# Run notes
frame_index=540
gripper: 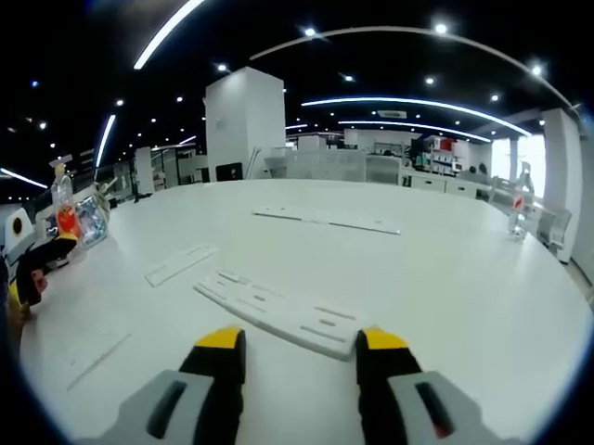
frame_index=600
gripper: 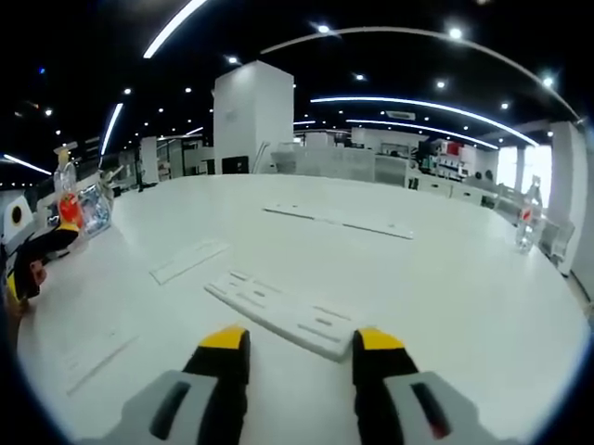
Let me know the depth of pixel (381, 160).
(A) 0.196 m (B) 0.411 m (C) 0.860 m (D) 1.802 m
D
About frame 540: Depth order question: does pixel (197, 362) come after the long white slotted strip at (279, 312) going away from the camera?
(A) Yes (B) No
B
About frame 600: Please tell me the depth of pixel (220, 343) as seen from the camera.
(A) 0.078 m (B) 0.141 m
A
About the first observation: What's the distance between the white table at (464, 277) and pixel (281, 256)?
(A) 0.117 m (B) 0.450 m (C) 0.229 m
C
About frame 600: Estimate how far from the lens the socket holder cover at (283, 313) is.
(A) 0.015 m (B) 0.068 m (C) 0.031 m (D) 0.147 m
D
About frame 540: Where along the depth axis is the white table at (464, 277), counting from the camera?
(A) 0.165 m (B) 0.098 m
A
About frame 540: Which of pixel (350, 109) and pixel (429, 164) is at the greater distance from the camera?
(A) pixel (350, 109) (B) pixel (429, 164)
A
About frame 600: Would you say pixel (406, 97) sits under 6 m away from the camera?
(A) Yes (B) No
A
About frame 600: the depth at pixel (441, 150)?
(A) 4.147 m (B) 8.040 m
A
